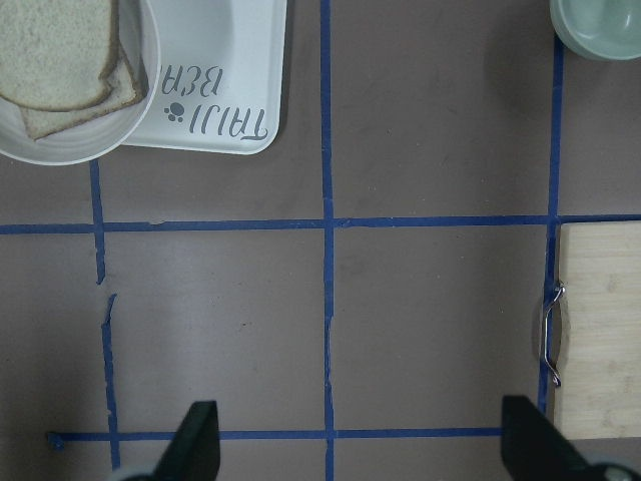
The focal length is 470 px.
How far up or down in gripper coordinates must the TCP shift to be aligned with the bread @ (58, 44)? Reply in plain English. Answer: In the tool frame, the vertical correction needed to align with the bread @ (58, 44) is 20.0 cm up.
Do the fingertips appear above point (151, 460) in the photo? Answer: Yes.
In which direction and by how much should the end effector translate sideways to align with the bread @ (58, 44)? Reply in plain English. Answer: The left/right displacement of the bread @ (58, 44) relative to the tool tip is 24.3 cm to the left.
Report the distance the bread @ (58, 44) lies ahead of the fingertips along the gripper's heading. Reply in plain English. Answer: Only counting the approach direction, the bread @ (58, 44) is forward of the fingertip plane by 26.6 cm.
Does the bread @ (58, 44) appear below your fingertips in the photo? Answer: No.
